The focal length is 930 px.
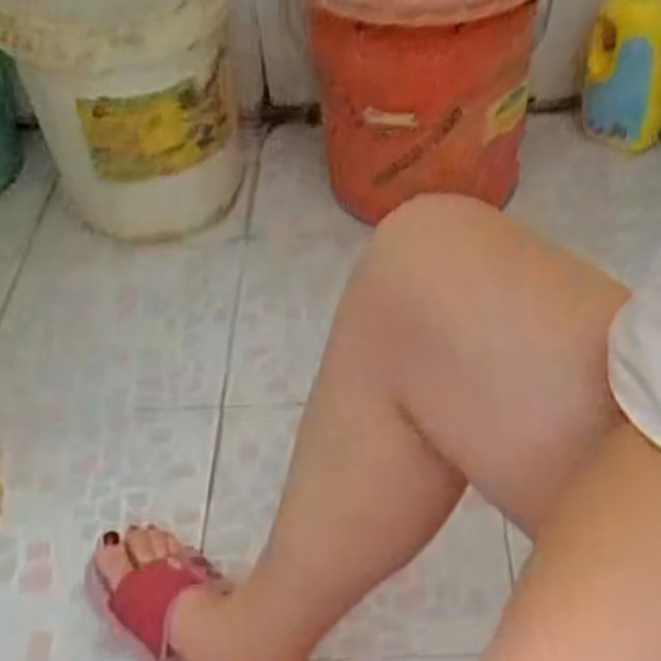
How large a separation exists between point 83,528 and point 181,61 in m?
0.52

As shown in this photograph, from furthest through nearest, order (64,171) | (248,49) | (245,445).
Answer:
(64,171), (248,49), (245,445)

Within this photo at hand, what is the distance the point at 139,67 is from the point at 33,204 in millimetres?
231

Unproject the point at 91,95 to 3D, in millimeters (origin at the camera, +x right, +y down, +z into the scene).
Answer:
(-279, -276, 1102)

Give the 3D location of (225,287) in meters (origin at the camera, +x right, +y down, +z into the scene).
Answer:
(-0.122, -0.051, 1.100)

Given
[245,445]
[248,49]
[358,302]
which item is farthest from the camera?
[248,49]

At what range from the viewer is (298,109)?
1275mm

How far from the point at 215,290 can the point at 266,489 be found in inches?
11.41

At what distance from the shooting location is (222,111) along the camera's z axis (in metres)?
1.17

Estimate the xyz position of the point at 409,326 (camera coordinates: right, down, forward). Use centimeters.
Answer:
(4.3, -0.2, 50.9)

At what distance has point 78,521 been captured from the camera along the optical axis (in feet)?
3.08

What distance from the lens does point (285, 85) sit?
1.20 m

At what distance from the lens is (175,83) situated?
1.10 metres

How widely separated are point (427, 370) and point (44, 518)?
0.55 metres

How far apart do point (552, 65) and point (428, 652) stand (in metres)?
0.70

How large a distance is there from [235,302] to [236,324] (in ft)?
0.09

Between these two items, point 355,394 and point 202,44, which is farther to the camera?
point 202,44

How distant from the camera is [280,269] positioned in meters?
1.07

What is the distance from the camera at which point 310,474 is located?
1.867 feet

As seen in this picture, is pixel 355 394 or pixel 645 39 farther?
pixel 645 39

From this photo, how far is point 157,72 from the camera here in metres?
1.08

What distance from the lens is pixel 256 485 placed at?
908 millimetres

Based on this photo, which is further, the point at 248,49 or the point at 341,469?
the point at 248,49
